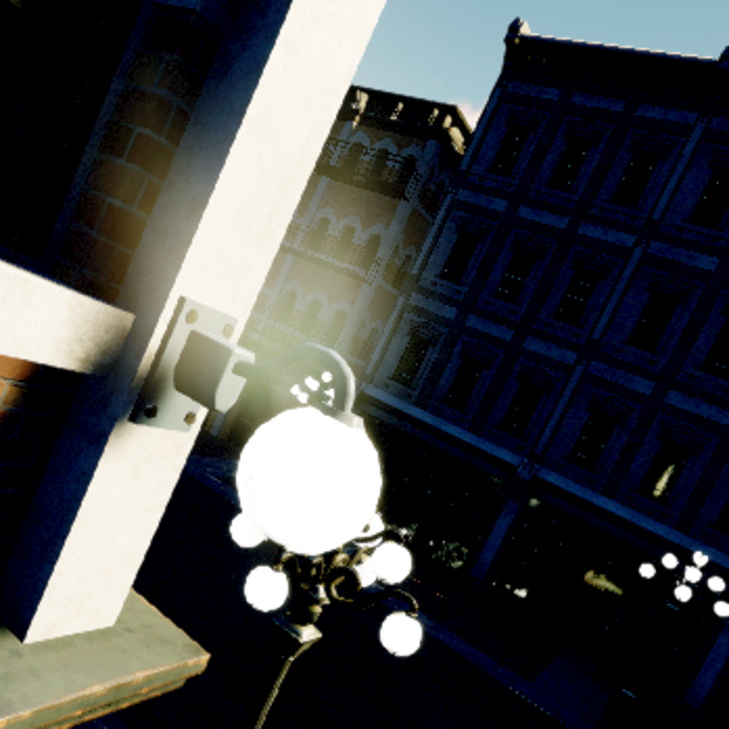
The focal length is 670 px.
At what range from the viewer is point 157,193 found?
1.57 meters

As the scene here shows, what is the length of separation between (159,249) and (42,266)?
11.3 inches

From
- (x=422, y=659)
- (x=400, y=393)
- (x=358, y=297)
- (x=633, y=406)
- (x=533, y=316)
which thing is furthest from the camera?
(x=358, y=297)

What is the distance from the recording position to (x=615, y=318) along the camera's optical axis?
16493 millimetres

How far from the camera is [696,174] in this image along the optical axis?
16.4 meters

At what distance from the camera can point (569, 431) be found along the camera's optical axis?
1641cm

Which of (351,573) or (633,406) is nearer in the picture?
(351,573)

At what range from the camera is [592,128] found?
1745cm

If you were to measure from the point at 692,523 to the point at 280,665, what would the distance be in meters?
13.1

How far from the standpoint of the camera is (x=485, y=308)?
1784 centimetres

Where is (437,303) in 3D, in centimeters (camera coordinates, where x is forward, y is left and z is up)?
(1826, -187, 156)

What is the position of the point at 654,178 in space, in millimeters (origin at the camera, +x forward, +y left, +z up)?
(16714, -6677, 4274)

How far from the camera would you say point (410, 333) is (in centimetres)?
1850

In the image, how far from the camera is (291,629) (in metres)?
4.11

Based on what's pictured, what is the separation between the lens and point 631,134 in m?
17.2

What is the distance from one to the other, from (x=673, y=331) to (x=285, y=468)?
16270mm

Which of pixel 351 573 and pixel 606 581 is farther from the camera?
pixel 606 581

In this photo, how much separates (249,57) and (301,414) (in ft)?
2.68

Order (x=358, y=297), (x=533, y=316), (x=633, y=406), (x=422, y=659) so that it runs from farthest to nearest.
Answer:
(x=358, y=297) > (x=533, y=316) > (x=633, y=406) > (x=422, y=659)

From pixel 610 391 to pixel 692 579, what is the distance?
5208mm

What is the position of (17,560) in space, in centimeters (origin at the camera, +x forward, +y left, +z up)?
(157, 87, -49)

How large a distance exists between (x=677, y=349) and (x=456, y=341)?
5.05 metres

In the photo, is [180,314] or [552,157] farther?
[552,157]
